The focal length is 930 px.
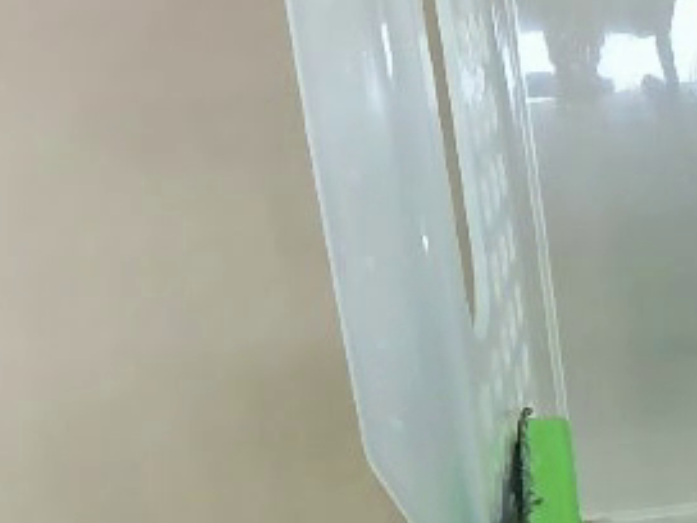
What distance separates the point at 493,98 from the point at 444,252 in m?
0.085

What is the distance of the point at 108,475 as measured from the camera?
9.77 inches

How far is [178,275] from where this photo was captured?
0.224 meters

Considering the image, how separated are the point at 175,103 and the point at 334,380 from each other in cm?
7.4

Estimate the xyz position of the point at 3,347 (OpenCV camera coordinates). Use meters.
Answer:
(-0.097, 0.025, 0.248)

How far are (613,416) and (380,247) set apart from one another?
0.401 feet

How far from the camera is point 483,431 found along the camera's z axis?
11.5 cm

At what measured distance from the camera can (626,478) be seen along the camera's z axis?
8.05 inches

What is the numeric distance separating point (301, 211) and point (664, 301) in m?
0.083

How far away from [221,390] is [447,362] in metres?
0.132

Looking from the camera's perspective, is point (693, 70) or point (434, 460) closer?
point (434, 460)

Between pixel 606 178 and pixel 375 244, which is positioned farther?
pixel 606 178

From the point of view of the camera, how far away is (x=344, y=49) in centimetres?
9.4

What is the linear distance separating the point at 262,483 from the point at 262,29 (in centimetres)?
11.2

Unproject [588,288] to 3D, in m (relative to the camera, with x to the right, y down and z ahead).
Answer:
(0.051, 0.006, 0.195)

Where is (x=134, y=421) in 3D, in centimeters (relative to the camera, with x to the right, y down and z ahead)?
(-5.7, 4.3, 24.0)

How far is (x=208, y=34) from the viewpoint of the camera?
205 millimetres

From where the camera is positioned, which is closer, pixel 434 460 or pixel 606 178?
pixel 434 460

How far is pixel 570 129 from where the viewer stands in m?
0.187

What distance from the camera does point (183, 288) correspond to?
224 mm

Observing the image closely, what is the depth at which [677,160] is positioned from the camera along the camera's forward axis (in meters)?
0.182
